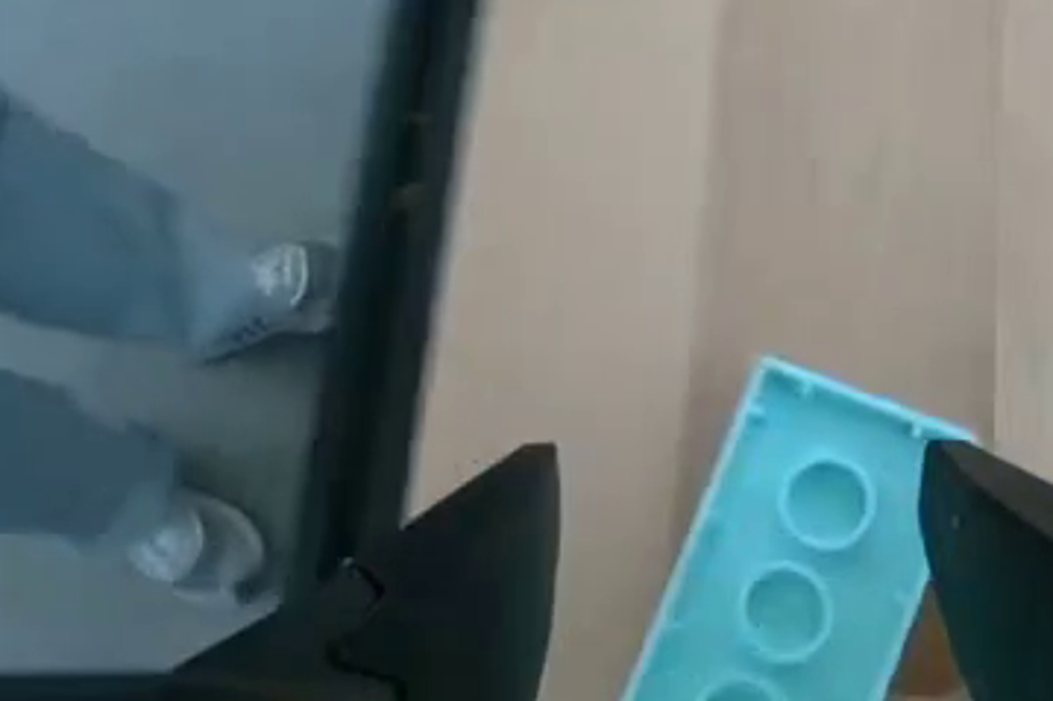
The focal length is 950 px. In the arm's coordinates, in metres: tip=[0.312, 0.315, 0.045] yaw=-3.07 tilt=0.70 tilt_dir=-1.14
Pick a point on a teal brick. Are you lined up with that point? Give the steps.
Teal brick: pixel (767, 605)
Going straight down, the gripper lands at: (772, 500)
Offset right in the picture: about -0.002 m
Offset up in the picture: about -0.014 m
Picture right, in the arm's axes = (cos(yaw), sin(yaw)) = (cos(-3.07), sin(-3.07)) = (-0.997, -0.072)
Picture up, in the arm's axes = (-sin(yaw), cos(yaw)) = (0.072, -0.997)
Move = offset right * picture right + offset up * picture up = -0.002 * (-0.997, -0.072) + (-0.014) * (0.072, -0.997) = (0.001, 0.014) m
Target = tip + move = (0.312, 0.315) + (0.001, 0.014) = (0.313, 0.329) m
Length of the move = sqrt(0.001^2 + 0.014^2) = 0.014 m
Lined up (within 0.02 m)? 0.014 < 0.02, so yes
